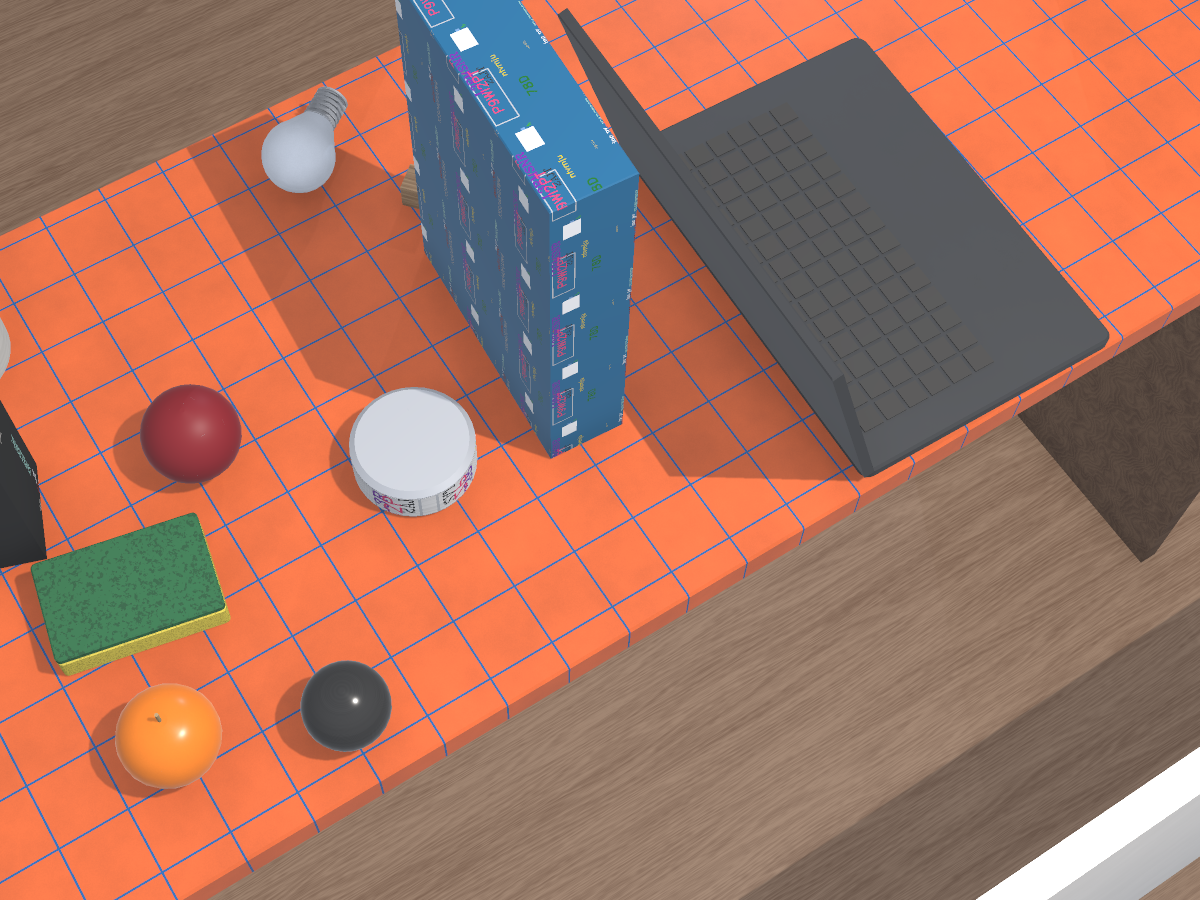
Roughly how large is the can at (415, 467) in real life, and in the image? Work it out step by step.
Physical size ≈ 8.9 cm
Endpoints: (404, 388), (422, 515)
Apparent size = √((422 − 404)² + (515 − 388)²) = 128 px
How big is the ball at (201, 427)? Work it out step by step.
Physical size ≈ 6.4 cm
Endpoints: (146, 455), (235, 411)
Apparent size = √((235 − 146)² + (455 − 411)²) = 99 px
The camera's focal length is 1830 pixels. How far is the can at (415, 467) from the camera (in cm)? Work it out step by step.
Distance = focal length × physical size / apparent size = 1830 × 8.9 / 128 = 127.2 cm
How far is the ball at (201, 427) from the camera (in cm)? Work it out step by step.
Distance = focal length × physical size / apparent size = 1830 × 6.4 / 99 = 118.3 cm
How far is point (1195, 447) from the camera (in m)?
1.819
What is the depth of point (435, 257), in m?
1.308
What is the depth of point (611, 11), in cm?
144.1
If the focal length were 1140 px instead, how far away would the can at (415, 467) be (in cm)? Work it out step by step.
Distance = focal length × physical size / apparent size = 1140 × 8.9 / 128 = 79.3 cm
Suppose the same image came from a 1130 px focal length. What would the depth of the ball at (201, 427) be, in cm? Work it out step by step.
Distance = focal length × physical size / apparent size = 1130 × 6.4 / 99 = 73.1 cm
